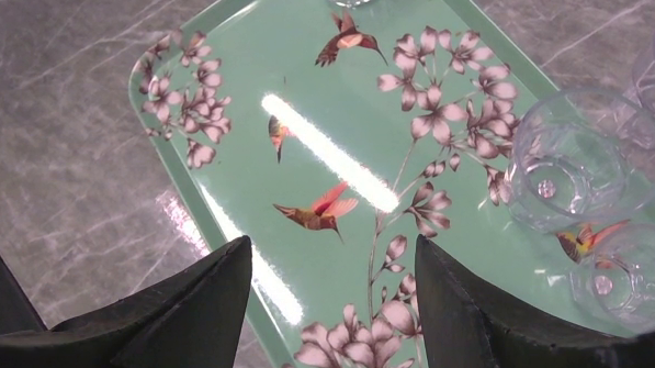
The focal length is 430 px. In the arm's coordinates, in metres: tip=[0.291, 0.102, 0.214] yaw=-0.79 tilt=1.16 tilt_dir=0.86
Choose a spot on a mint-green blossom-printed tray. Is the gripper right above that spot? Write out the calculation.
Mint-green blossom-printed tray: at (317, 148)
Going straight down, the gripper lands at: (388, 289)
Error right in the image ≈ -0.059 m
Error up in the image ≈ 0.121 m
Image right, in the arm's axes = (cos(yaw), sin(yaw)) = (cos(-0.79), sin(-0.79)) = (0.704, -0.710)
Image up, in the arm's axes = (-sin(yaw), cos(yaw)) = (0.710, 0.704)
Move = error right × image right + error up × image up = -0.059 × (0.704, -0.710) + 0.121 × (0.710, 0.704) = (0.044, 0.127) m
Goal = tip + move = (0.291, 0.102) + (0.044, 0.127) = (0.335, 0.229) m
Length of the move = √(0.044² + 0.127²) = 0.134 m
Lined up (within 0.02 m)? 0.134 ≥ 0.02, so no
